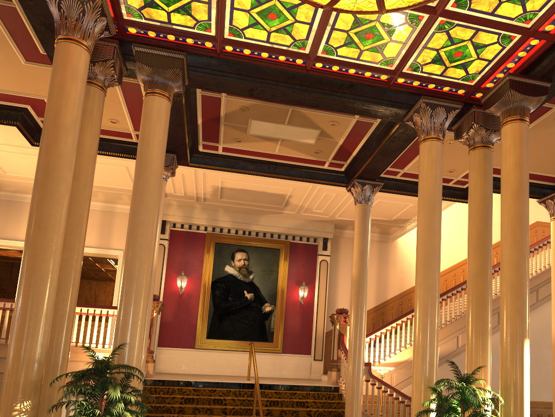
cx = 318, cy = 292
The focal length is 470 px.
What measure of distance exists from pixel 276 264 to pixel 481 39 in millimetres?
9360

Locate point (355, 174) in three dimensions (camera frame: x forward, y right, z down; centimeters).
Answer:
(991, 83, -249)

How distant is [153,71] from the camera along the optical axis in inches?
239

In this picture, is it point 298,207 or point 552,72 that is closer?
point 552,72

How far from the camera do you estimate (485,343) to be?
6676mm

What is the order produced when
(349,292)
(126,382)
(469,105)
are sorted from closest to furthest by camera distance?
(126,382)
(469,105)
(349,292)

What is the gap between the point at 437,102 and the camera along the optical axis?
6856 mm

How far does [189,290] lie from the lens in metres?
13.8

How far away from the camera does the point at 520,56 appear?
6.29 meters

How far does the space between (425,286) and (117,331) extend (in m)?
4.07

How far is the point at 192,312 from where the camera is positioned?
13.7m

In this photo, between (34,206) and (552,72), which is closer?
(34,206)

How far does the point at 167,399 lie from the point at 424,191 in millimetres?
6093

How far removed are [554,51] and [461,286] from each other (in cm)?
644

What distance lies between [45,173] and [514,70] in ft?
20.0

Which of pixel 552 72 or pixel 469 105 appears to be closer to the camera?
pixel 552 72

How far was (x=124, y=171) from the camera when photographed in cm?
1129

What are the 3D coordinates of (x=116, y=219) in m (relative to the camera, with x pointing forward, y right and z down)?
(13.83, -5.85, -2.14)

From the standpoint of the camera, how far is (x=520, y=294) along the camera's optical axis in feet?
19.6

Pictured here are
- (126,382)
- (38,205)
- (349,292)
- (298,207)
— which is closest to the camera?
(38,205)

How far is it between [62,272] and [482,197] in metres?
5.76

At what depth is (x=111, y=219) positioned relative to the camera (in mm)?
13809

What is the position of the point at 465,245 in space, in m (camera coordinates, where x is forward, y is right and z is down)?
(16.27, 5.18, -1.62)
